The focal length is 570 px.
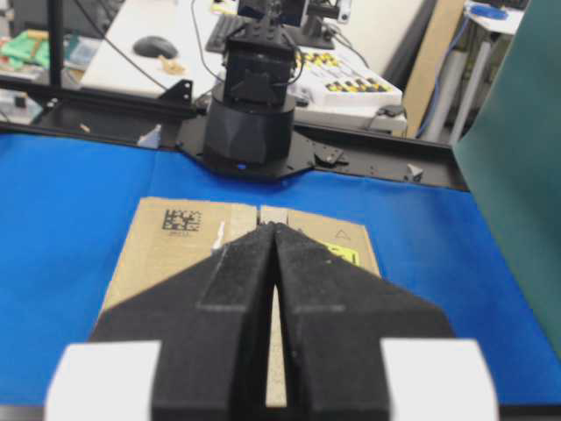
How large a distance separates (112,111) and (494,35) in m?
2.239

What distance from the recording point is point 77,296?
1.760 ft

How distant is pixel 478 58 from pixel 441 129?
18.24 inches

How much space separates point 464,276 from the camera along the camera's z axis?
68.3 centimetres

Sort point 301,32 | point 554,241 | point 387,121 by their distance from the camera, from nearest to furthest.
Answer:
point 554,241, point 387,121, point 301,32

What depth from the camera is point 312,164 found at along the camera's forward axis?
84.3cm

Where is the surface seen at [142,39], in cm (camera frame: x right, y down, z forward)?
(-33.1, -44.1, 140.6)

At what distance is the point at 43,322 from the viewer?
0.502 metres

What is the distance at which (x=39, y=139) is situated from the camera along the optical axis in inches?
30.86

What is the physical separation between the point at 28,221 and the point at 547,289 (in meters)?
0.579

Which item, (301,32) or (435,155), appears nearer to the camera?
(435,155)

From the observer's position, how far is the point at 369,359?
6.9 cm

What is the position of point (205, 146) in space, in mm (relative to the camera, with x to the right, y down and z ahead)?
(-102, -103, 817)

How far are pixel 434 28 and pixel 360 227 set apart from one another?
2.563 m

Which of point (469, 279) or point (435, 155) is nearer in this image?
point (469, 279)

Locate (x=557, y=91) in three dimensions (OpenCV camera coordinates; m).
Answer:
(0.349, -0.156, 0.707)

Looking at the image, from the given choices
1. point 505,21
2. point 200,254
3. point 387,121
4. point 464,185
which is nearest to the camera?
point 200,254

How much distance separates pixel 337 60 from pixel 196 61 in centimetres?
37.4

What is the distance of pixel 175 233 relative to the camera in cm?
46.5

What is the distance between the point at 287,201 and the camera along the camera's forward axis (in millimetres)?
762

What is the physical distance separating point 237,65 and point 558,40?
1.354 ft

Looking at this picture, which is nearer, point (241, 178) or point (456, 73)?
point (241, 178)

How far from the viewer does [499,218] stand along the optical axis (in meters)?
0.773
